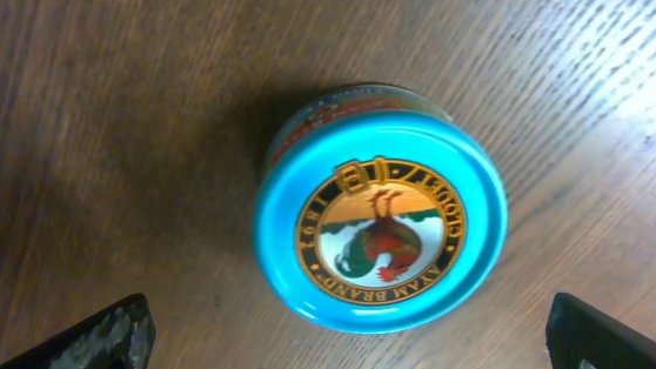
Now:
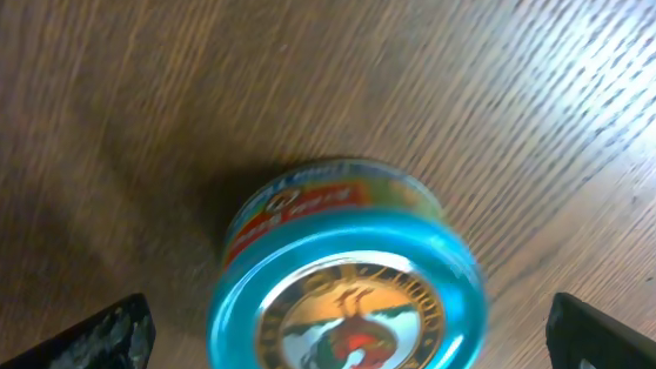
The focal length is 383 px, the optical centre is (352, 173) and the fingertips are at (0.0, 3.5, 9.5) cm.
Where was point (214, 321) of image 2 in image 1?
[262, 213]
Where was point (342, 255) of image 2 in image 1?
[378, 154]
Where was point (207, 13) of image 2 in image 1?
out of view
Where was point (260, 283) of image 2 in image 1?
[303, 179]
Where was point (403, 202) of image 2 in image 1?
[433, 113]
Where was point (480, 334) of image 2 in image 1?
[497, 244]
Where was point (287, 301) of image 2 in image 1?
[325, 198]
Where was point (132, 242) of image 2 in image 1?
[183, 160]
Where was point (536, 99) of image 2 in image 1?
[556, 34]
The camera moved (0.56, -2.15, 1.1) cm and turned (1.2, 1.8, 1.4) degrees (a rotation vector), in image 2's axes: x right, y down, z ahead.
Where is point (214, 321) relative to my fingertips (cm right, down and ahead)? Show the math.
Match in image 1: (262, 213)
Lens distortion: small
Corrected for the turn = (262, 213) rotated by (-1.2, -1.8, -1.4) degrees = (250, 224)
Shift in y = 224 - 321 = -97 px
Pixels from centre = 224 - 173 = 51 px
Depth = (focal length * move down - pixels from centre * move ahead) / shift = (383 * (-2.15) - 51 * 1.1) / (-97) = (-823.45 - 56.1) / (-97) = -879.55 / (-97) = 9.1 cm
Right of the camera = (x - centre x) * depth / focal length = (214 - 352) * 9.1 / 383 = -3.3 cm
Down from the camera = (y - centre y) * depth / focal length = (321 - 173) * 9.1 / 383 = 3.5 cm
Offset = (right, down, depth) - fingertips = (-3.3, 3.5, 9.1) - (0.0, 3.5, 9.5) = (-3.3, 0.0, -0.4) cm
If I closed now, would that point be between the fingertips? maybe
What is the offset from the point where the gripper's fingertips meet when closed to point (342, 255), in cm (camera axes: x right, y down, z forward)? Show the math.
Match in image 1: (378, 154)
Lens distortion: small
Corrected for the turn = (378, 154) rotated by (-1.2, -1.8, -1.4) degrees = (366, 162)
Shift in y = 162 - 255 = -93 px
Pixels from centre = 162 - 173 = -11 px
Depth = (focal length * move down - pixels from centre * move ahead) / shift = (383 * (-2.15) - (-11) * 1.1) / (-93) = (-823.45 - (-12.1)) / (-93) = -811.35 / (-93) = 8.7 cm
Right of the camera = (x - centre x) * depth / focal length = (342 - 352) * 8.7 / 383 = -0.2 cm
Down from the camera = (y - centre y) * depth / focal length = (255 - 173) * 8.7 / 383 = 1.9 cm
Offset = (right, down, depth) - fingertips = (-0.2, 1.9, 8.7) - (0.0, 3.5, 9.5) = (-0.2, -1.6, -0.8) cm
If I closed now, would that point be between the fingertips? maybe
